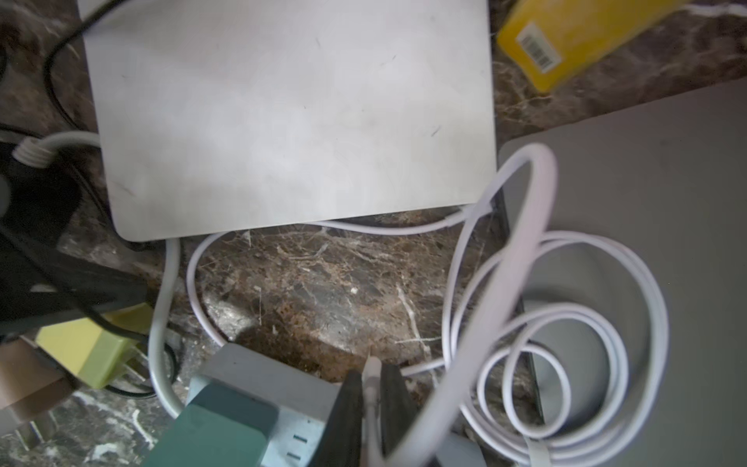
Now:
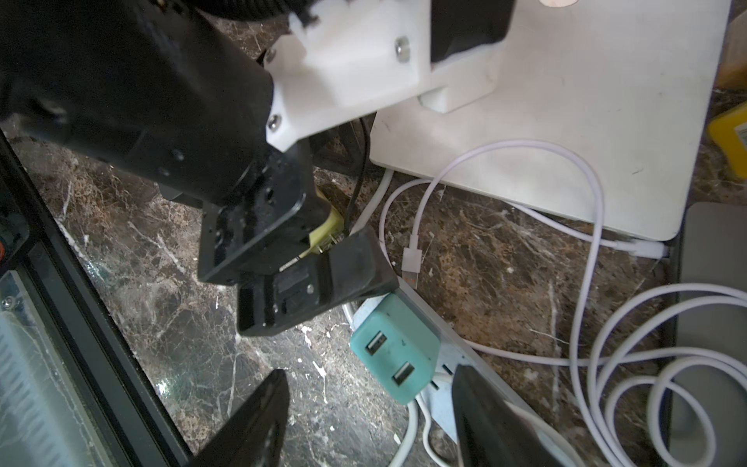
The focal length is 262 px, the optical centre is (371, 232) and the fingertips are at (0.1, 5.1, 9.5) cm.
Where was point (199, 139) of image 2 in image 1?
out of view
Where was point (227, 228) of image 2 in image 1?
out of view
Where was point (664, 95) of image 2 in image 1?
[437, 19]
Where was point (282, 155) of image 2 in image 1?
out of view
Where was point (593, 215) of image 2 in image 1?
[407, 203]
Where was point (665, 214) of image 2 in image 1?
[479, 166]
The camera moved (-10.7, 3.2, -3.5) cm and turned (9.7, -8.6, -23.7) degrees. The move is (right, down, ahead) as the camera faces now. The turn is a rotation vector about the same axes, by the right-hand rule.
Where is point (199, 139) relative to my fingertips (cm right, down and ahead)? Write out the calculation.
In image 1: out of view, so can't triangulate
Depth by eye: about 8.3 cm
Right of the camera = (x - centre x) * depth / focal length = (199 - 371) * 8.3 / 262 = -5.4 cm
Down from the camera = (y - centre y) * depth / focal length = (139 - 232) * 8.3 / 262 = -2.9 cm
From the fingertips = (right, down, depth) - fingertips = (-5.4, -2.9, 8.3) - (0.1, 5.1, 9.5) = (-5.5, -8.0, -1.2) cm
Between the fingers? no
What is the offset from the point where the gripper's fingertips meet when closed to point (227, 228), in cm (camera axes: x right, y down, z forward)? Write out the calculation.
In image 1: out of view, so can't triangulate
Depth by eye: about 10.3 cm
Right of the camera = (x - centre x) * depth / focal length = (227 - 371) * 10.3 / 262 = -5.7 cm
Down from the camera = (y - centre y) * depth / focal length = (228 - 232) * 10.3 / 262 = -0.2 cm
From the fingertips = (right, down, depth) - fingertips = (-5.7, -0.2, 10.3) - (0.1, 5.1, 9.5) = (-5.8, -5.3, 0.8) cm
Between the fingers? no
